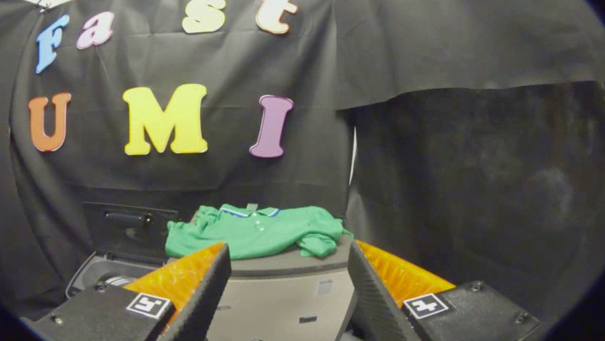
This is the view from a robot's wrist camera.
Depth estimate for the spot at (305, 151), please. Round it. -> 103 centimeters
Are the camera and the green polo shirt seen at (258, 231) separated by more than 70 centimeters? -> No
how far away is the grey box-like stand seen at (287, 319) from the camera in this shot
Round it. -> 45 centimeters
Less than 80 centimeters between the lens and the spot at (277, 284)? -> Yes
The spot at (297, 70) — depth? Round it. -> 95 centimeters
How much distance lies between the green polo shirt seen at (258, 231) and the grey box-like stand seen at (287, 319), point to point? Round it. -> 26 centimeters
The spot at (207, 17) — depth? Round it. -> 76 centimeters
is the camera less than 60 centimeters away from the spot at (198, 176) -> No
